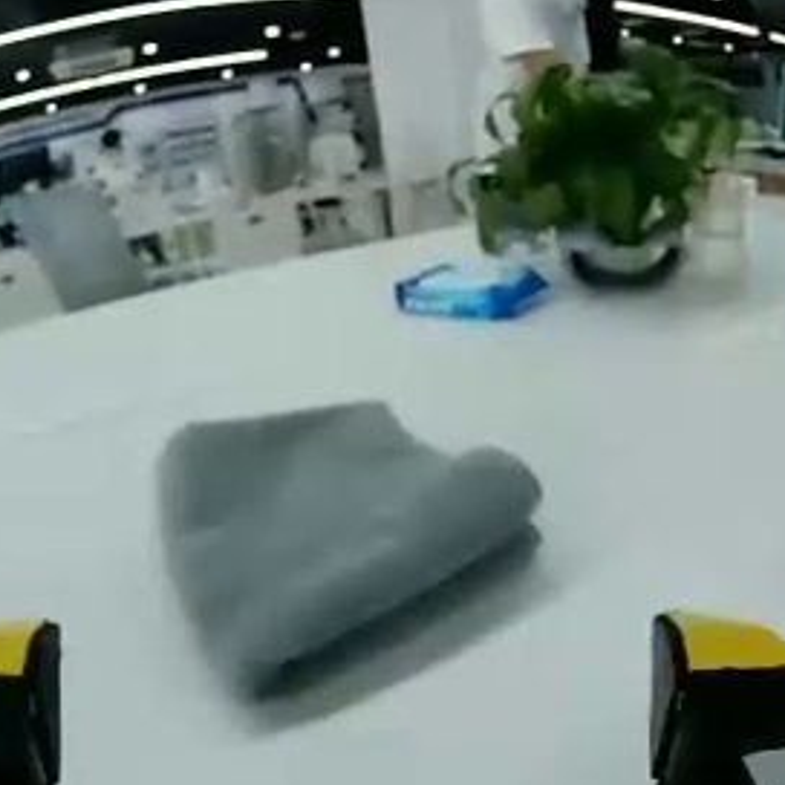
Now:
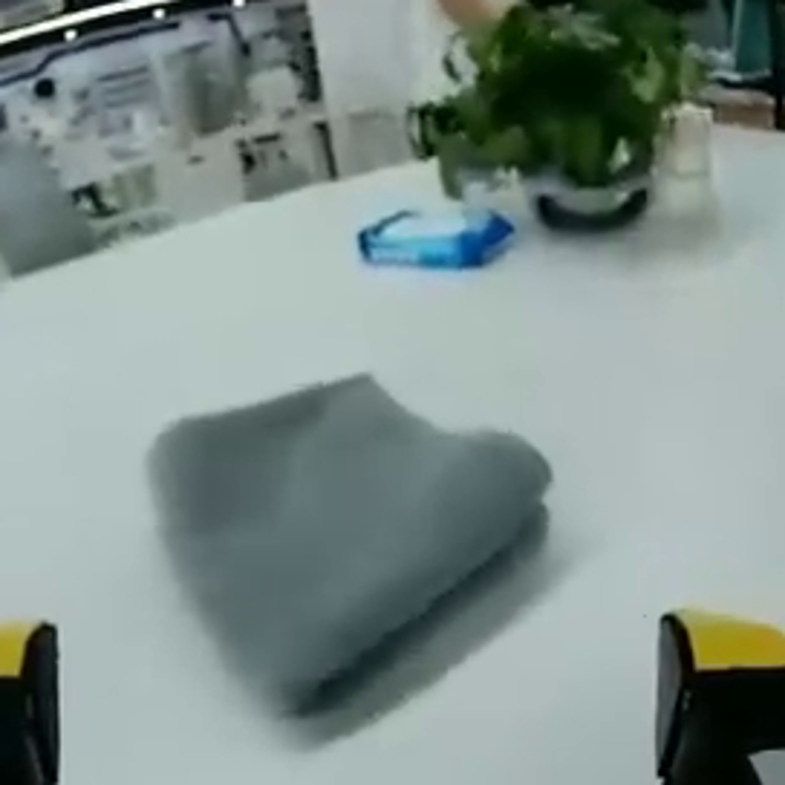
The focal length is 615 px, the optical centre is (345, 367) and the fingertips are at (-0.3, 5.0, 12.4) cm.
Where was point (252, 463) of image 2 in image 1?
[252, 469]
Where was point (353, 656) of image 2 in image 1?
[325, 642]
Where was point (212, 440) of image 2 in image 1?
[215, 447]
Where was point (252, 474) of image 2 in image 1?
[250, 479]
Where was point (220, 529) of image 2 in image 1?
[212, 526]
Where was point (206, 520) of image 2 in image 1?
[199, 518]
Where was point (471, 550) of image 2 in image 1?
[454, 553]
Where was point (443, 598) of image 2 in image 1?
[424, 598]
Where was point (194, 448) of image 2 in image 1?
[198, 453]
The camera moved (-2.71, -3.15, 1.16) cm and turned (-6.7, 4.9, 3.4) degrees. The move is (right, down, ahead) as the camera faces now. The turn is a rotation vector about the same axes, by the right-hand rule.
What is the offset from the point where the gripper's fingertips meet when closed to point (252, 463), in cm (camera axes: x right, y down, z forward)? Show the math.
Match in image 1: (252, 469)
Lens distortion: small
With the camera's turn undone = (252, 469) rotated by (6.7, -4.9, -3.4) degrees = (203, 404)
Disparity in y = 404 − 463 = -59 px
Pixels from centre = 404 − 367 = 37 px
Depth = (focal length × move down − pixels from centre × move ahead) ÷ disparity = (615 × (-3.15) − 37 × 1.16) ÷ (-59) = (-1937.25 − 42.92) ÷ (-59) = -1980.17 ÷ (-59) = 33.6 cm
Right of the camera = (x − centre x) × depth ÷ focal length = (252 − 345) × 33.6 ÷ 615 = -5.1 cm
Down from the camera = (y − centre y) × depth ÷ focal length = (463 − 367) × 33.6 ÷ 615 = 5.2 cm
Offset = (right, down, depth) − fingertips = (-5.1, 5.2, 33.6) − (-0.3, 5.0, 12.4) = (-4.8, 0.2, 21.2) cm
Between the fingers? no
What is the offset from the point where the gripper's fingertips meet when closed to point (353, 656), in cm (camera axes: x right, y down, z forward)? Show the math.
Match in image 1: (325, 642)
Lens distortion: large, but it has little effect on this depth
With the camera's turn undone = (325, 642) rotated by (6.7, -4.9, -3.4) degrees = (288, 563)
Disparity in y = 563 − 656 = -93 px
Pixels from centre = 563 − 367 = 196 px
Depth = (focal length × move down − pixels from centre × move ahead) ÷ disparity = (615 × (-3.15) − 196 × 1.16) ÷ (-93) = (-1937.25 − 227.36) ÷ (-93) = -2164.61 ÷ (-93) = 23.3 cm
Right of the camera ≈ 0.3 cm
Down from the camera ≈ 11.9 cm
Offset = (right, down, depth) − fingertips = (0.3, 11.9, 23.3) − (-0.3, 5.0, 12.4) = (0.6, 6.9, 10.9) cm
Between the fingers? no
